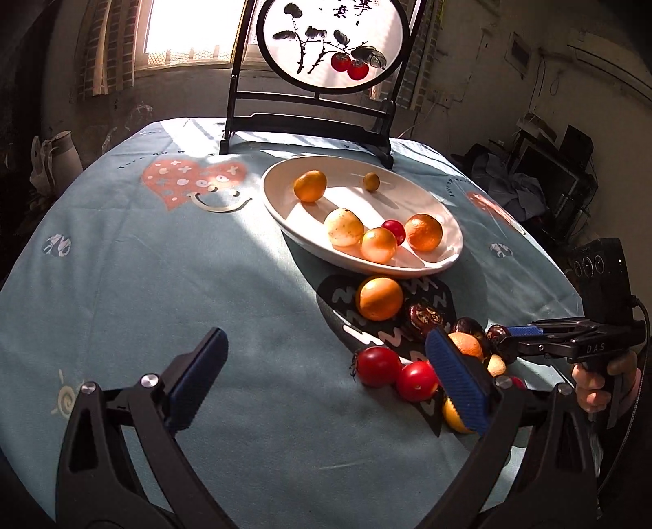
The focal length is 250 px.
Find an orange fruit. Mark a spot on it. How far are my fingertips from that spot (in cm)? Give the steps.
Where the fingertips would meet: at (325, 323), depth ≈ 13.1 cm
Orange fruit: at (424, 232), depth ≈ 25.6 cm
Ahead = object depth − fingertip depth = 25.6 − 13.1 = 12.5 cm
Right of the fingertips ≈ 10.7 cm
Down from the fingertips ≈ -6.3 cm
Distance = √(ahead² + right² + down²) = √(12.5² + 10.7² + (-6.3)²) = 17.6 cm
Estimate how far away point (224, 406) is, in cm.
12.5
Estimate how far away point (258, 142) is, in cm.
45.2
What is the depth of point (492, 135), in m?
1.19
